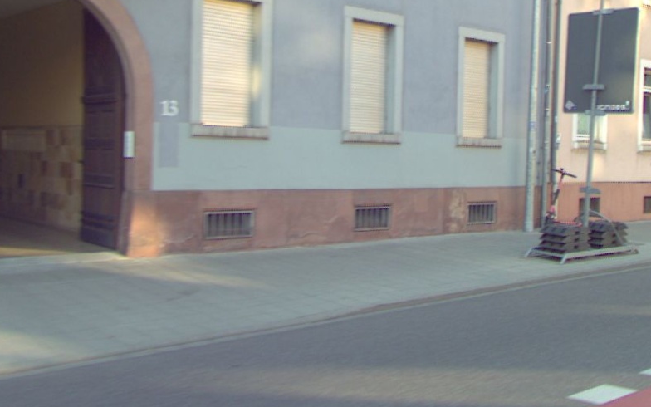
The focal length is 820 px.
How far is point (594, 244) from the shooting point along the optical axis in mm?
13487

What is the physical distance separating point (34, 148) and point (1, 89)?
188 cm

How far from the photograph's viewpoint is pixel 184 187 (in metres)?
11.4

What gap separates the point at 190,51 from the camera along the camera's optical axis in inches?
447

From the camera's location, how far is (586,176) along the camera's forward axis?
1650cm

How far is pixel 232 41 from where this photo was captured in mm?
12001

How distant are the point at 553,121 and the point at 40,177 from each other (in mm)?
10339

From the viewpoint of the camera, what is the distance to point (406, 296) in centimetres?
937

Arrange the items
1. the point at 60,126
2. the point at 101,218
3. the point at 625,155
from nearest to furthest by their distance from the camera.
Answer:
the point at 101,218
the point at 60,126
the point at 625,155

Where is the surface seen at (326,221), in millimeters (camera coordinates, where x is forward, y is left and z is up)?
(13224, -3, -269)

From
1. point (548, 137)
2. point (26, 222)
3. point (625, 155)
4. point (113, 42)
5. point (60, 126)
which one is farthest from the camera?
point (625, 155)

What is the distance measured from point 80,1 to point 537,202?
33.9ft

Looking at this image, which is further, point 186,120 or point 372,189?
point 372,189

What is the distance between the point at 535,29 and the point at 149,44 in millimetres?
8446

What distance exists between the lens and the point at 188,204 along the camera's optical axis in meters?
11.5

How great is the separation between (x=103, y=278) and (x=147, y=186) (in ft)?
6.37

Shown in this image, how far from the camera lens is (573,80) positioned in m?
13.7

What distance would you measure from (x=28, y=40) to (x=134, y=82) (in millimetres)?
4336

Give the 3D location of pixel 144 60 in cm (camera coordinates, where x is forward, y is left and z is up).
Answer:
(1085, 243, 184)

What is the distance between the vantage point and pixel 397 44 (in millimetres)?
14105

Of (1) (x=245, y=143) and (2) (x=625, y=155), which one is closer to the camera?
(1) (x=245, y=143)

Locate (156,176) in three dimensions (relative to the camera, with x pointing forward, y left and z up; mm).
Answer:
(11122, 2303, 353)
